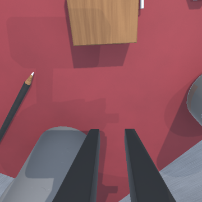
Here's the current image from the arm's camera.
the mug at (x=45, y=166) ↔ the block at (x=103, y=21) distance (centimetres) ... 14
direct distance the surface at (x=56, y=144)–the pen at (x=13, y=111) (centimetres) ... 7
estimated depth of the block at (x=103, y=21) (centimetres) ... 11
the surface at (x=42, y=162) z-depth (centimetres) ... 15
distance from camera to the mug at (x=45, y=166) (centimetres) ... 14
